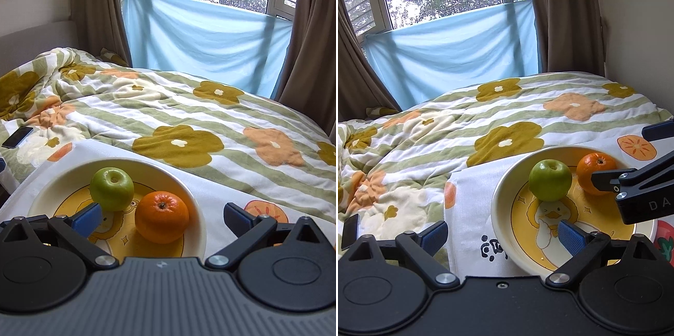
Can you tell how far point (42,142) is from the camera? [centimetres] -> 59.4 centimeters
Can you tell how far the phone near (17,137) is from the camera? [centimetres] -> 58.1 centimeters
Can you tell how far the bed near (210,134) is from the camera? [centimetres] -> 69.7 centimeters
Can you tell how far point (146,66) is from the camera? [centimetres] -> 144.0 centimeters
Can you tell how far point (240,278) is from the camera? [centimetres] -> 4.9 centimeters
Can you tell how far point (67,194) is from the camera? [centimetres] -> 23.1 centimeters
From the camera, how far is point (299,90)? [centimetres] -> 102.0 centimeters
